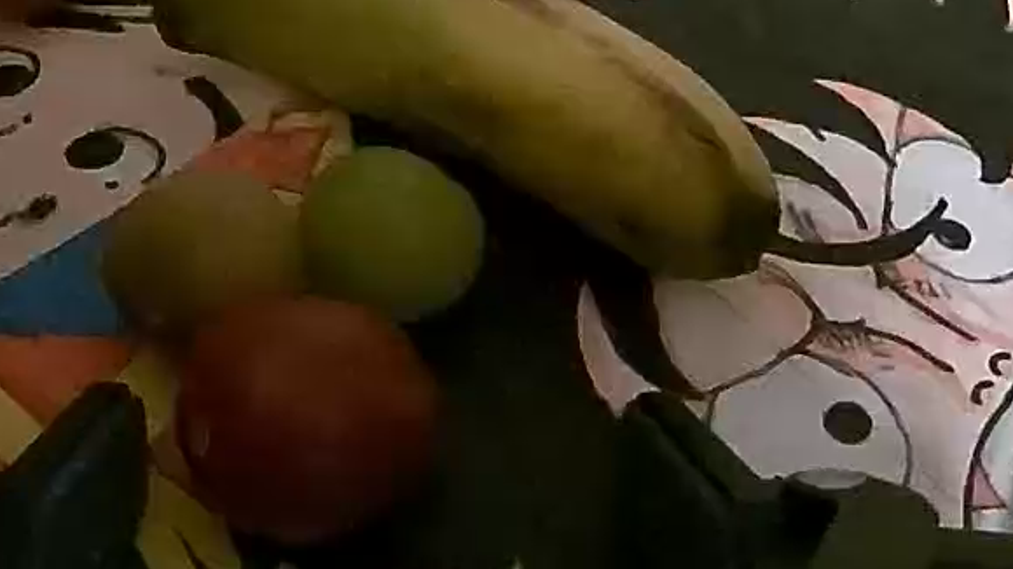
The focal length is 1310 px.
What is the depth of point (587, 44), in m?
0.189
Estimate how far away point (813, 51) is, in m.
0.236
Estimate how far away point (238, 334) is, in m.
0.155
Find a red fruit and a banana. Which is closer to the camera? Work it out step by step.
Red fruit: pixel (310, 416), depth ≈ 14.7 cm
Banana: pixel (484, 61), depth ≈ 19.5 cm
Compare the depths: 14.7 < 19.5
Closer to the camera: red fruit
